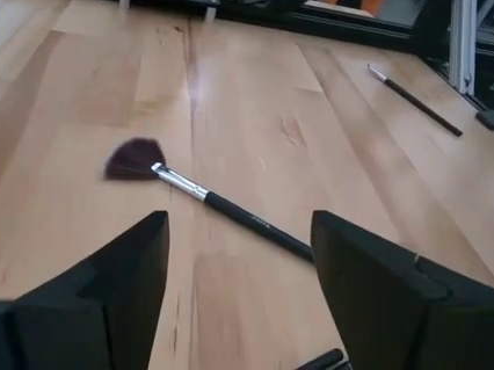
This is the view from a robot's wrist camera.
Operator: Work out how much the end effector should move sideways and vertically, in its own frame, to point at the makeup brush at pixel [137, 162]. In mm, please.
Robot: 56 mm to the left, 26 mm down
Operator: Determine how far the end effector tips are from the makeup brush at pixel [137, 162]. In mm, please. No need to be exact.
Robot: ~146 mm
